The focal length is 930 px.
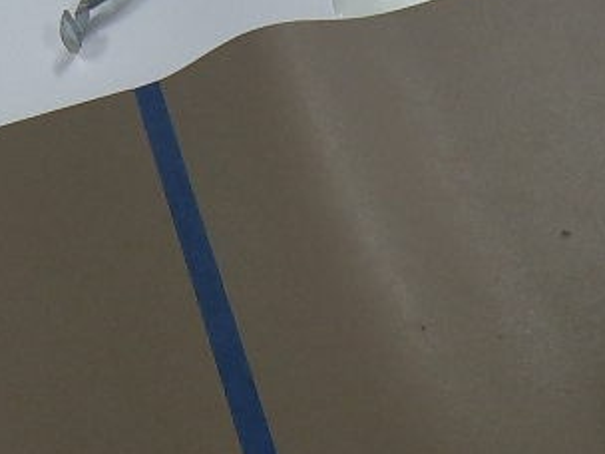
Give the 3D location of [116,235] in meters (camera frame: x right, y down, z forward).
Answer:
(-0.066, 0.003, 0.332)

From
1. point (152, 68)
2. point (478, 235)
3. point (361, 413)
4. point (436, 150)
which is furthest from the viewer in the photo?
point (152, 68)

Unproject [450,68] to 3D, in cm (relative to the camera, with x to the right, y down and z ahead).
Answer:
(5.7, -6.0, 35.8)

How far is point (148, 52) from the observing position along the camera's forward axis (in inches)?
19.73

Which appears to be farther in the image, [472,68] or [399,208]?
[472,68]

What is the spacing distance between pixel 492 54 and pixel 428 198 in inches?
2.77

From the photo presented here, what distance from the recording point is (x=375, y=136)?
344mm

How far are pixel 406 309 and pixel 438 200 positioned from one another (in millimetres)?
45

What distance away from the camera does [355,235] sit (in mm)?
322

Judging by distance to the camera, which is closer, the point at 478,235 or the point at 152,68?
the point at 478,235

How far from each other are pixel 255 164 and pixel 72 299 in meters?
0.081

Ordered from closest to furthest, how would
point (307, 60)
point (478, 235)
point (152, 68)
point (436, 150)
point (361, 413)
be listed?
point (361, 413)
point (478, 235)
point (436, 150)
point (307, 60)
point (152, 68)

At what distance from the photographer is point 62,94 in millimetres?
495

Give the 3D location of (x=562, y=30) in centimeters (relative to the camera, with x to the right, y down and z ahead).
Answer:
(10.1, -7.6, 36.3)

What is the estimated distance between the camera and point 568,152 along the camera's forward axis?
13.13 inches

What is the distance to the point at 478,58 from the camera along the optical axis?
0.360 metres

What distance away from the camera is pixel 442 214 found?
12.77 inches

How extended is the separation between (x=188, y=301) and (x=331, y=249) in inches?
2.05

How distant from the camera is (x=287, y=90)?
357 millimetres

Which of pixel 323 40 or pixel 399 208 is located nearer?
pixel 399 208

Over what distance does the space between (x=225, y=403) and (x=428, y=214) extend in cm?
9.7

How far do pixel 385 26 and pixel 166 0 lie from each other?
0.609 feet

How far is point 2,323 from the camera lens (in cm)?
31.8
